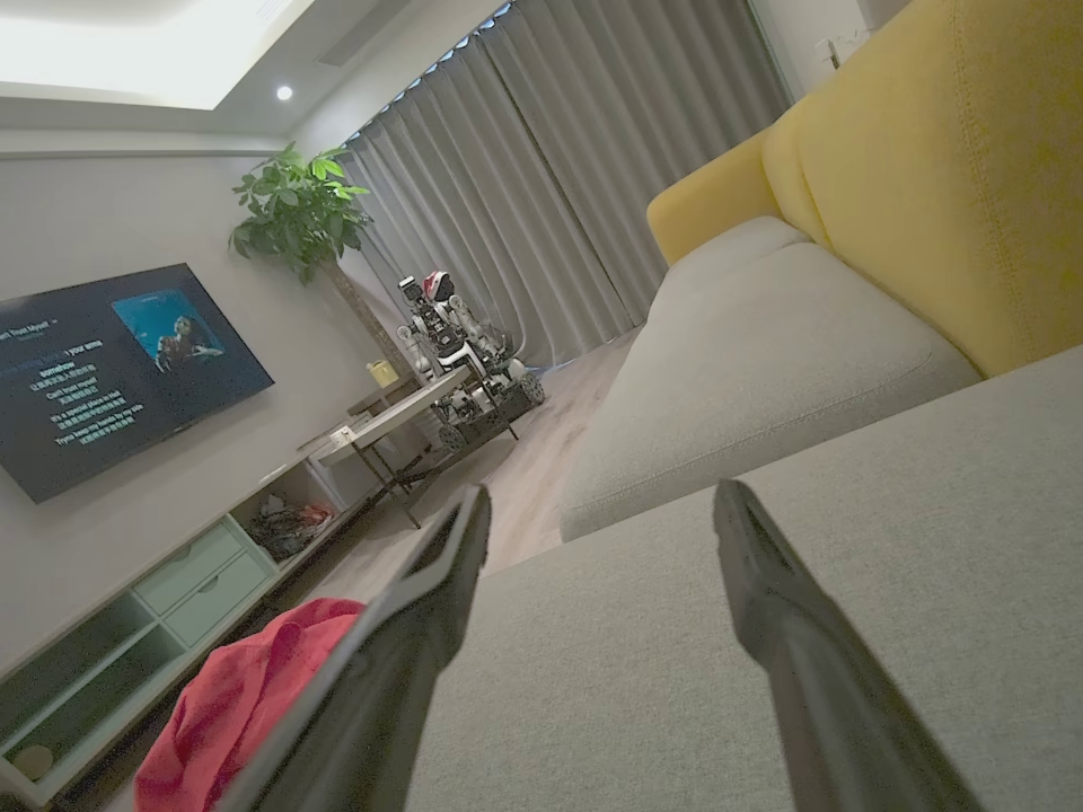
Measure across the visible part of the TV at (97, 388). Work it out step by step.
Real size ≈ 74.1 cm
Edge pixels: (47, 291), (132, 455)
Size in pixels = √((132 - 47)² + (455 - 291)²) = 185 px
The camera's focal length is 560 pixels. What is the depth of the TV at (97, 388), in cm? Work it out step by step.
Distance = focal length · real size / size in pixels = 560 · 74.1 / 185 = 224.3 cm
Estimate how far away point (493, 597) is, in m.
0.567
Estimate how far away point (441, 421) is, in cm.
340.0
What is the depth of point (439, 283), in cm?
369.4
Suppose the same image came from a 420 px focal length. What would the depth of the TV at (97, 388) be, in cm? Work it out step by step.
Distance = focal length · real size / size in pixels = 420 · 74.1 / 185 = 168.2 cm
